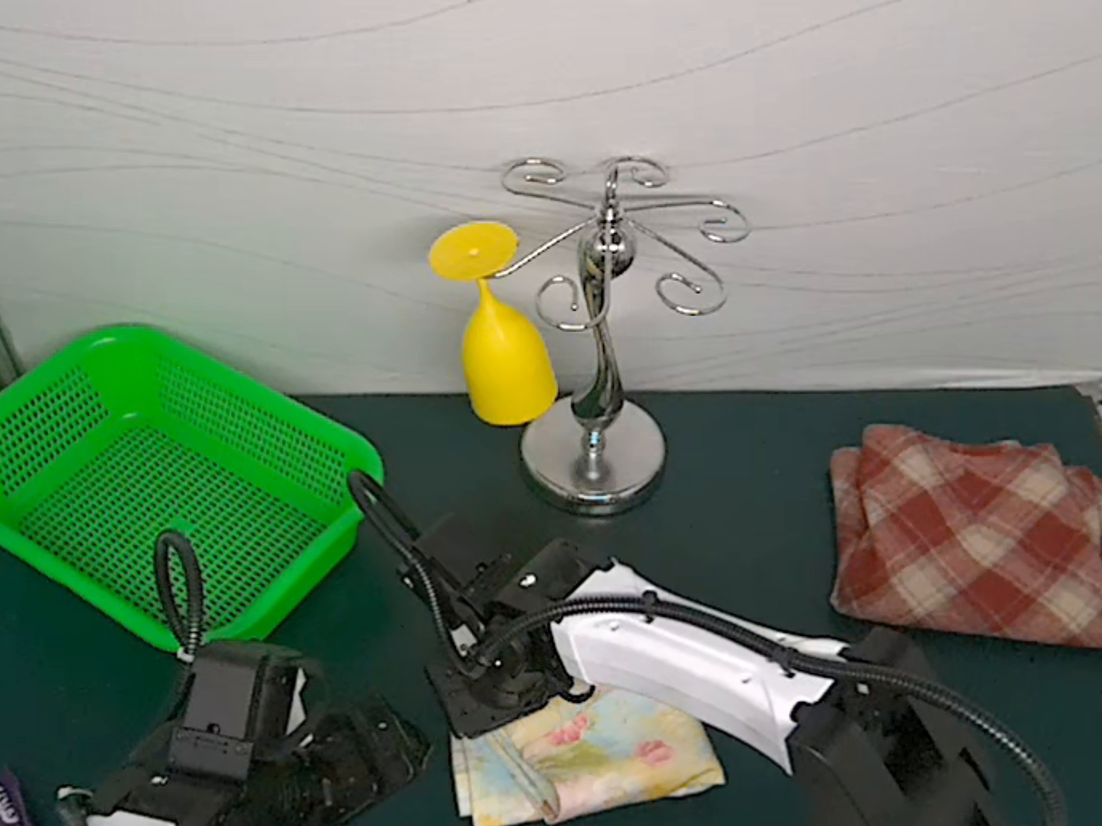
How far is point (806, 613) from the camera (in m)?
1.06
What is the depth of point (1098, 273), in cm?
117.1
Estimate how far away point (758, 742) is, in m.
0.61
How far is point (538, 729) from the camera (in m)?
0.96
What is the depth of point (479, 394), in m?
1.06
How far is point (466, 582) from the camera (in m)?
0.79
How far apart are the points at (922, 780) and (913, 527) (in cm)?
50.1
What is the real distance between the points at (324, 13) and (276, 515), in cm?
45.9
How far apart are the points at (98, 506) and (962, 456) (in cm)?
84.5
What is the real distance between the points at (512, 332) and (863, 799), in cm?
56.7
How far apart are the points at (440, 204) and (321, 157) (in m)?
0.12
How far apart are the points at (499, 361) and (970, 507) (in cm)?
47.2
